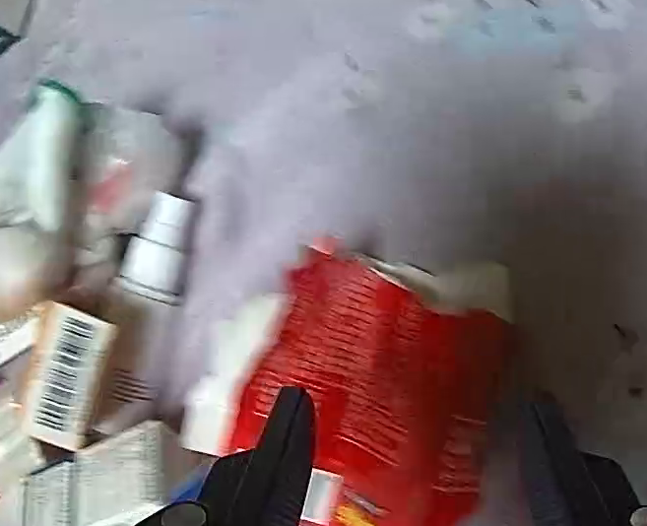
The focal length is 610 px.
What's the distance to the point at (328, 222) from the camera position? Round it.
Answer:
21 centimeters
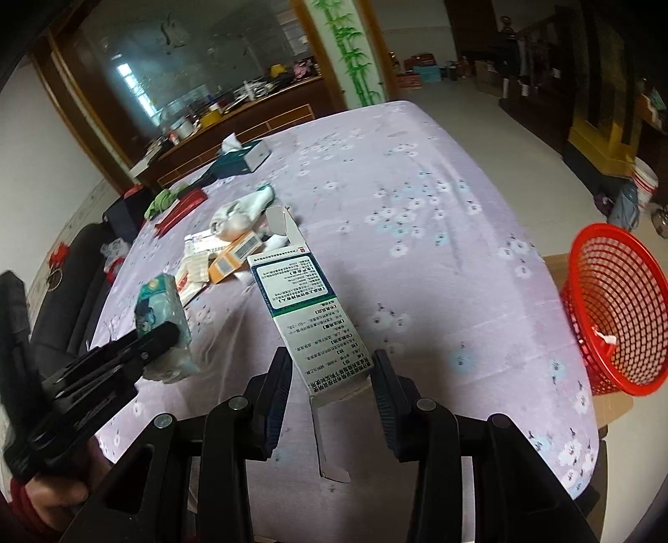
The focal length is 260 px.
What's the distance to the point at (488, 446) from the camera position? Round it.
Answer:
6 centimeters
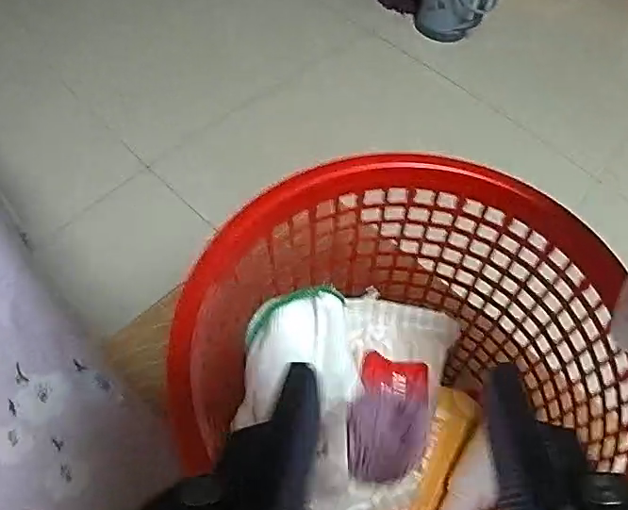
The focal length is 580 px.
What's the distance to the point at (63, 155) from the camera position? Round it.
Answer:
131 centimeters
